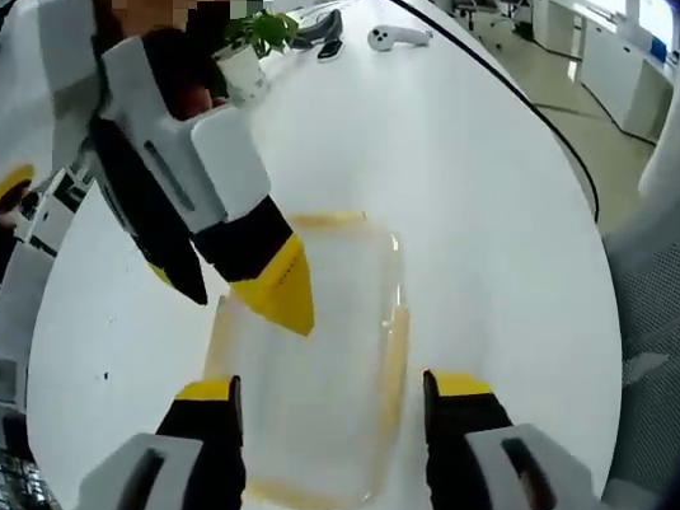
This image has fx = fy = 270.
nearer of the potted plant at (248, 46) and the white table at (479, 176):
white table
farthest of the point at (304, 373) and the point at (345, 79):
point at (345, 79)
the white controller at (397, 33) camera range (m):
0.406
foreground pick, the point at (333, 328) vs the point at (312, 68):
point at (333, 328)
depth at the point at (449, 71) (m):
0.358
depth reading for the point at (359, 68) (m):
0.419
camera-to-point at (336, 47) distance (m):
0.476
